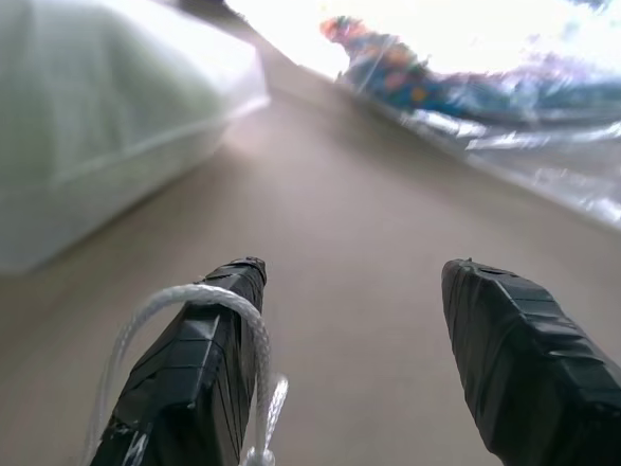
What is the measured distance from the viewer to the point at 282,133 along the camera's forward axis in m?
0.241

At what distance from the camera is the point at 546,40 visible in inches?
9.74

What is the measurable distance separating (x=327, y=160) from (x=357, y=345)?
11.9cm

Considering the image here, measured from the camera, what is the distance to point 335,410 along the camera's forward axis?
11.0 cm

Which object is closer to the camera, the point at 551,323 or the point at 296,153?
the point at 551,323

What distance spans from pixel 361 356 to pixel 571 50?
0.227 m

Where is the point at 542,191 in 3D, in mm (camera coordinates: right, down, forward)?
(106, -19, 191)

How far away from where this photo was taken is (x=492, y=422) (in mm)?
71

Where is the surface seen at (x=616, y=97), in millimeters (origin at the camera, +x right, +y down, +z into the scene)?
(153, -68, 209)

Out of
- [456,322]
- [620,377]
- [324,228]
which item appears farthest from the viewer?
[324,228]

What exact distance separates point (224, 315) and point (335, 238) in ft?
0.374

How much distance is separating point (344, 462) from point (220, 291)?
0.056 metres

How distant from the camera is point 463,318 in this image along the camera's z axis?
0.286 feet

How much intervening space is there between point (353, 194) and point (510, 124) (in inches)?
3.43

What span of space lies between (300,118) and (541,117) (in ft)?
0.424

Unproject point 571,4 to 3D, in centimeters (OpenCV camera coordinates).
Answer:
(17.2, -15.0, 27.5)

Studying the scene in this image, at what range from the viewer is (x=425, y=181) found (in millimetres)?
208

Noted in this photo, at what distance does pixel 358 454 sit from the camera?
9.8cm

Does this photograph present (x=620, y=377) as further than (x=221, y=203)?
No

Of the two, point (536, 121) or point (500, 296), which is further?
point (536, 121)

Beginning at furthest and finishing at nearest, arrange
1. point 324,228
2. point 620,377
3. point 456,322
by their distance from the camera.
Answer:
point 324,228, point 456,322, point 620,377

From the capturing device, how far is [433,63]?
23.5 centimetres

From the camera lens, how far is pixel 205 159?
220mm
